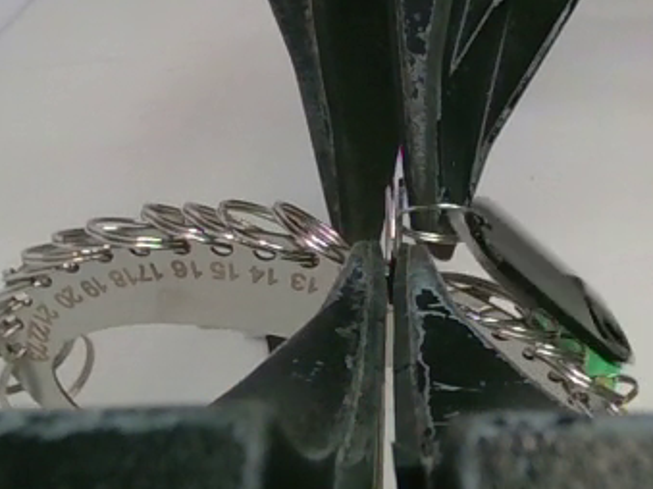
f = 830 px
Question: What is the distance between the camera and point (403, 251)? Roughly is fine. Write numbers in words.
Answer: fourteen centimetres

Question: Where along the depth axis is point (299, 199), counting from the camera? Roughly is fine. Write numbers in words.
Answer: forty-seven centimetres

Question: Please report the distance between the lens and point (99, 135). Roughly is fine. Write numbers in words.
Answer: sixty centimetres

Question: hey which is further back, point (553, 488) or point (611, 149)
Answer: point (611, 149)

Question: Range to point (576, 110)? Roughly is fine. Write numbers in words.
Answer: forty-three centimetres

Question: How far is point (565, 208) from where the picture was taken? Roughly is fine. Write numbers in words.
Answer: thirty-nine centimetres

